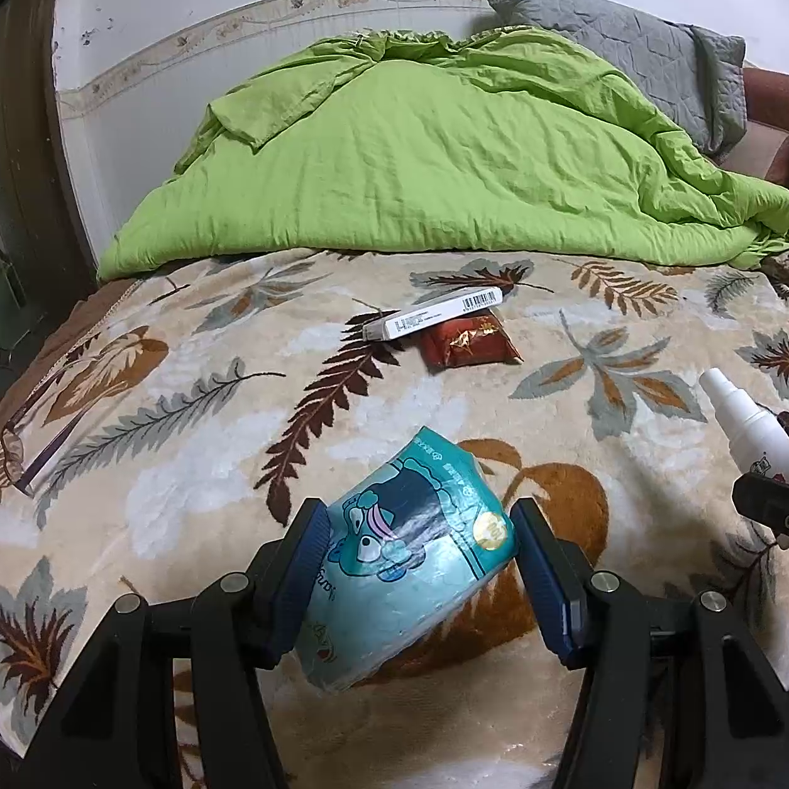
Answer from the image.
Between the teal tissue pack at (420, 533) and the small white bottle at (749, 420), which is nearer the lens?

Between the small white bottle at (749, 420) and the teal tissue pack at (420, 533), the one that comes first in depth is the teal tissue pack.

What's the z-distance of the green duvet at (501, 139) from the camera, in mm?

The green duvet at (501, 139) has a depth from the camera of 497mm.

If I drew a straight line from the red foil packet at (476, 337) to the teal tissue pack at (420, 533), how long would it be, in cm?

The 3D distance between the red foil packet at (476, 337) and the teal tissue pack at (420, 533) comes to 20.8cm.

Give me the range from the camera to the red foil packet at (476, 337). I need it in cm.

The red foil packet at (476, 337) sits 28.5cm from the camera.

